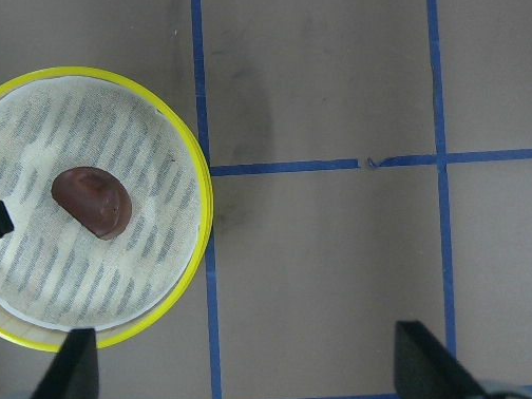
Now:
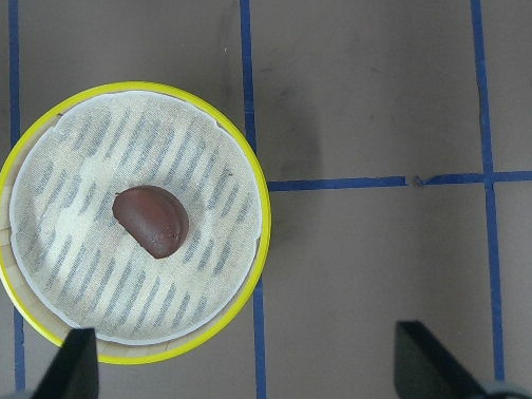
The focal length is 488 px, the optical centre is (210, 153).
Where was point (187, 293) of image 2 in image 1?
[131, 280]
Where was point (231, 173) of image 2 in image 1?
[174, 159]
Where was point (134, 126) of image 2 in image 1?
[75, 112]
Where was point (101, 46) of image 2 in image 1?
[49, 30]
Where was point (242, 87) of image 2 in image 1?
[193, 70]
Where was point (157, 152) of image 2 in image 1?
[99, 138]
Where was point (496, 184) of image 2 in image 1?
[449, 165]
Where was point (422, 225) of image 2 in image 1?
[375, 207]
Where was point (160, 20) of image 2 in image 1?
[109, 2]
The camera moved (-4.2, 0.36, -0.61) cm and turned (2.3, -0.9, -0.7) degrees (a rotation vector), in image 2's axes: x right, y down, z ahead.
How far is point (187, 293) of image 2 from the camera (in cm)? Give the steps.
Same point in image 1: (131, 280)
Lens distortion: small
Without the rotation = (131, 280) rotated by (-2.3, 0.9, 0.7) degrees = (136, 300)
Disparity in x = 136 − 187 = -51 px
Pixels from centre = 136 − 210 = -74 px
Depth = (focal length × move right − pixels from centre × move ahead) / disparity = (488 × (-4.2) − (-74) × (-0.61)) / (-51) = (-2049.6 − 45.14) / (-51) = -2094.74 / (-51) = 41.1 cm
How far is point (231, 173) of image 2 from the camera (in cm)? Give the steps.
Same point in image 1: (174, 159)
Lens distortion: small
Without the rotation = (174, 159) rotated by (-2.3, 0.9, 0.7) degrees = (181, 178)
Disparity in x = 181 − 231 = -50 px
Pixels from centre = 181 − 210 = -29 px
Depth = (focal length × move right − pixels from centre × move ahead) / disparity = (488 × (-4.2) − (-29) × (-0.61)) / (-50) = (-2049.6 − 17.69) / (-50) = -2067.29 / (-50) = 41.3 cm
